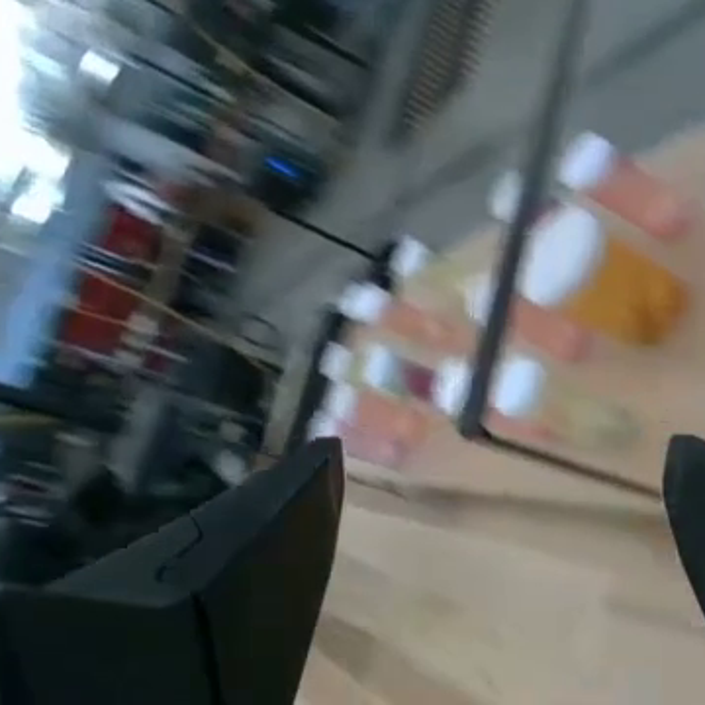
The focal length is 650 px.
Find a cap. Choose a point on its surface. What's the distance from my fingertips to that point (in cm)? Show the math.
Where the fingertips would meet: pixel (500, 462), depth ~ 10.9 cm
Cap: pixel (564, 255), depth ~ 24.6 cm
Ahead = object depth - fingertip depth = 24.6 - 10.9 = 13.7 cm
Right of the fingertips ~ 3.8 cm
Down from the fingertips ~ -5.5 cm
Total distance = sqrt(ahead**2 + right**2 + down**2) = sqrt(13.7**2 + 3.8**2 + (-5.5)**2) = 15.2 cm
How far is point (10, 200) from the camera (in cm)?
209.6
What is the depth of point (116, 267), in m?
2.136
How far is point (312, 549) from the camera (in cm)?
9.0
